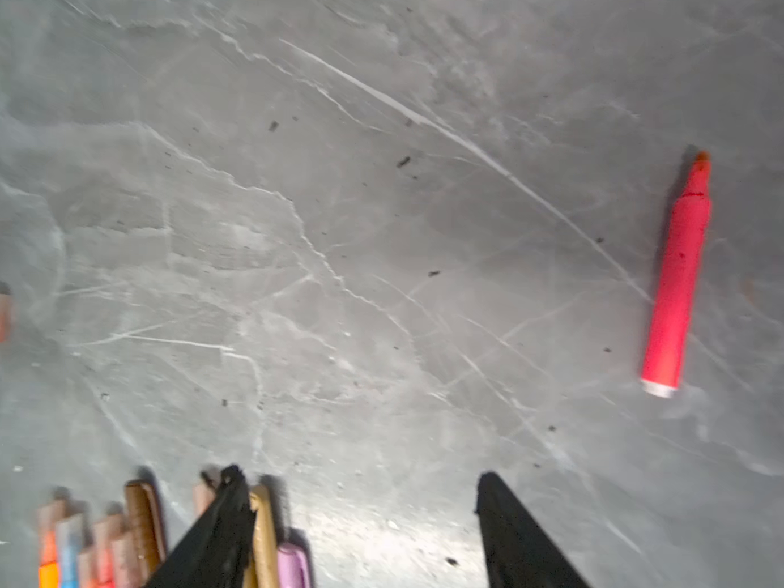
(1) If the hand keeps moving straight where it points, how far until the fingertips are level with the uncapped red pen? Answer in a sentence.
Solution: To be level with the uncapped red pen, the gripper must still advance 11.3 cm.
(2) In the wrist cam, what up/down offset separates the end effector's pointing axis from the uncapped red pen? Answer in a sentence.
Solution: Viewed through the wrist-mounted camera, the uncapped red pen is displaced vertically from the gripper's boresight by 0.1 cm up.
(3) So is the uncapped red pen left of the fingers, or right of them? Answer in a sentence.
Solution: From the hand's current position, the uncapped red pen is to the right.
